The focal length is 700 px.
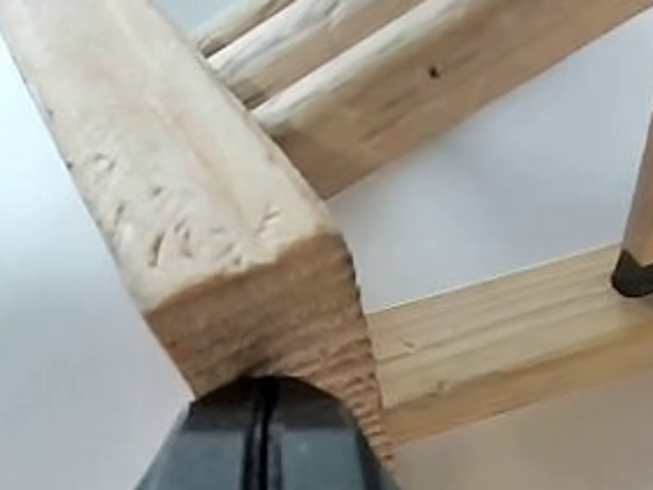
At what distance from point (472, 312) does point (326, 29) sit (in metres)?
0.112

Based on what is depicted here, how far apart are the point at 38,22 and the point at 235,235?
65 mm

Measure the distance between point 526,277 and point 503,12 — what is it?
0.120 meters

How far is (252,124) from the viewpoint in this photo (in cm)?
9.9

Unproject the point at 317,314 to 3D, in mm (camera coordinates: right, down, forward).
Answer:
(-1, 9, 93)

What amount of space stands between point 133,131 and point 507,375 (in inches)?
5.00

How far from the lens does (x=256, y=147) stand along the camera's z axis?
96 millimetres

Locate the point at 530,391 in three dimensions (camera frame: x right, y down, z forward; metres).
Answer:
(0.057, 0.041, 0.197)

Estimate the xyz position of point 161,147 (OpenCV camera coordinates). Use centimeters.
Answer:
(-2.3, -1.3, 9.9)

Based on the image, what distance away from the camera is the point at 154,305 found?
8.2cm

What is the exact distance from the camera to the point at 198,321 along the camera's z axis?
8.6 cm

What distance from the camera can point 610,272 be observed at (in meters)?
0.211

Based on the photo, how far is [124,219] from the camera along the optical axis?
0.091 metres

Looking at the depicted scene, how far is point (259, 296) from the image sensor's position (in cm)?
8.7

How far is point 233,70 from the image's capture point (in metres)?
0.117

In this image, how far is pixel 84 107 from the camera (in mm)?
107
